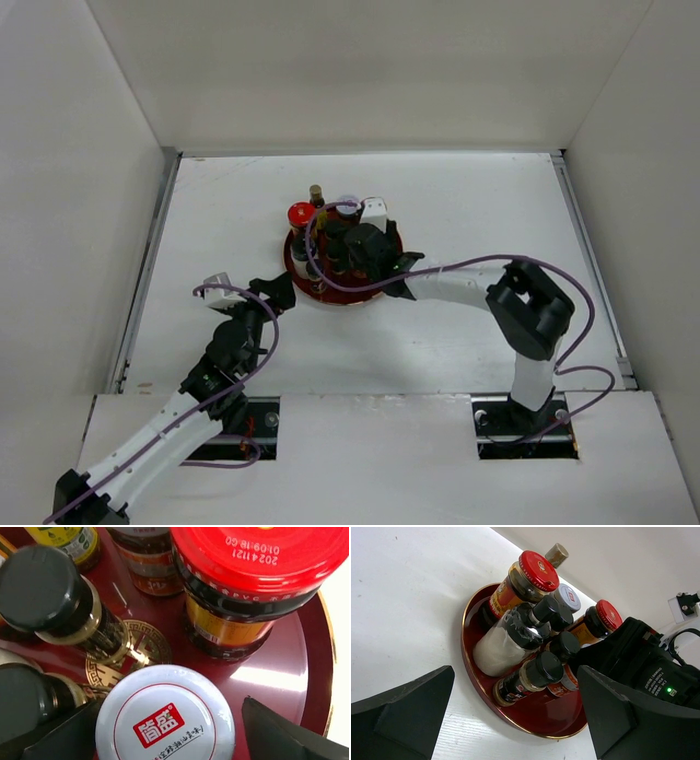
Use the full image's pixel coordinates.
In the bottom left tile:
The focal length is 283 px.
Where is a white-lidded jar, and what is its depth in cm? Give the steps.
Pixel: (164, 735)
Endpoints: (95, 736), (234, 736)
Size in the image = 234 - 95 = 139 px
Actual size ~ 5.9 cm
Distance from the camera = focal length * actual size / size in the image = 283 * 5.9 / 139 = 12.0 cm
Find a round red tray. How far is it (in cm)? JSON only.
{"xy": [297, 660], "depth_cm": 21.7}
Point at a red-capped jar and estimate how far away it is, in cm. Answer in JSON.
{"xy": [265, 538], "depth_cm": 9.0}
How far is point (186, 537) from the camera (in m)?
0.092
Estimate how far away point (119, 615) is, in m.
0.231
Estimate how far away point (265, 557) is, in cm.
8.9
